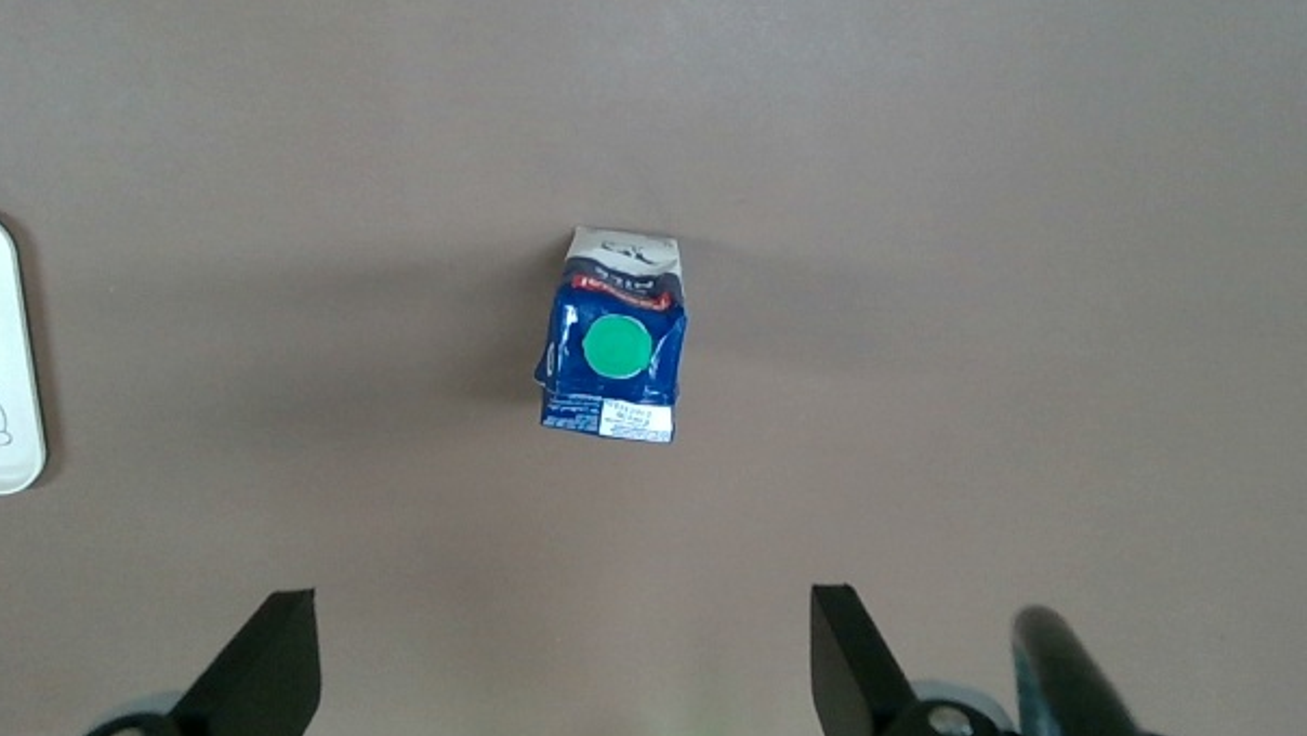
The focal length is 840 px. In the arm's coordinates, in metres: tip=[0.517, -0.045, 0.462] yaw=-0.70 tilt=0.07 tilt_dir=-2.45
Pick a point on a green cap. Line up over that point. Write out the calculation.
Green cap: pixel (617, 345)
Going straight down, the gripper lands at: (599, 313)
Error right in the image ≈ 0.009 m
Error up in the image ≈ -0.015 m
Image right, in the arm's axes = (cos(yaw), sin(yaw)) = (cos(-0.70), sin(-0.70)) = (0.765, -0.644)
Image up, in the arm's axes = (-sin(yaw), cos(yaw)) = (0.644, 0.765)
Move = error right × image right + error up × image up = 0.009 × (0.765, -0.644) + (-0.015) × (0.644, 0.765) = (-0.003, -0.017) m
New position = tip + move = (0.517, -0.045) + (-0.003, -0.017) = (0.514, -0.062) m
Length of the move = √((-0.003)² + (-0.017)²) = 0.017 m
Lined up before moving (within 0.02 m)? 0.017 < 0.02, so yes
